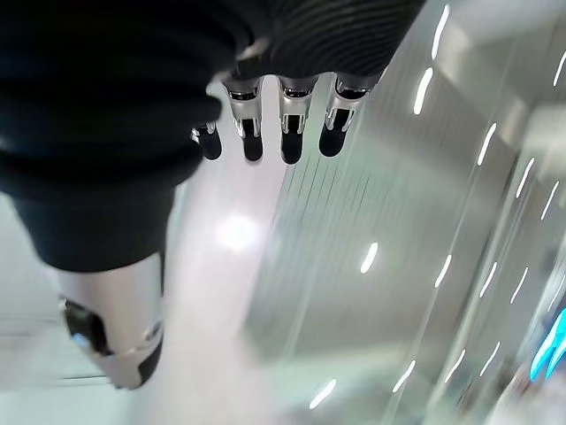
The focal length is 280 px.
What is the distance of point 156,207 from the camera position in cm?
8.7

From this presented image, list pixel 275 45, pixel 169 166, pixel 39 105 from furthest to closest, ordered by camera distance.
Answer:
pixel 275 45 > pixel 169 166 > pixel 39 105

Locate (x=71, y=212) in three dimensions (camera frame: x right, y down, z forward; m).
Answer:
(-0.052, -0.004, 0.075)

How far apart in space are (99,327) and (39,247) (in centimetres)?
3.3

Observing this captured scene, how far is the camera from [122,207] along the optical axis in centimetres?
8.1

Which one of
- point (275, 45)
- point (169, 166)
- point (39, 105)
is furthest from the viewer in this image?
point (275, 45)

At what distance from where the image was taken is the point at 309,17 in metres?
0.081

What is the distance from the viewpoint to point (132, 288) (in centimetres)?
9.7

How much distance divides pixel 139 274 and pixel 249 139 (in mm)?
112

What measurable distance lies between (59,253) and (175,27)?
0.069 m

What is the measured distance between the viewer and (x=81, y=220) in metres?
0.079

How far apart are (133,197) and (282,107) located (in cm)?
11.3

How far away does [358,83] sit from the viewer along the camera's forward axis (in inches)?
4.45

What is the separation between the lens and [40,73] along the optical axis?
0.045 meters

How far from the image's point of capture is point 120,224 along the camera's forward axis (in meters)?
0.084

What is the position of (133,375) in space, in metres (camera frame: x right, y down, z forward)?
(-0.055, 0.061, 0.115)

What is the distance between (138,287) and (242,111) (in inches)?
4.31

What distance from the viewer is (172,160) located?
70mm

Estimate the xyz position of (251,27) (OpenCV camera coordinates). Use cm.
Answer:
(-0.5, -5.6, 7.9)

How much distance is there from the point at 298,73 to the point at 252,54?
19mm

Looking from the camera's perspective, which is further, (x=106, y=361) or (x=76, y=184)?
(x=106, y=361)

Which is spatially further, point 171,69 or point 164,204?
point 164,204

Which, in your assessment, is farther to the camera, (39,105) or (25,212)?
(25,212)
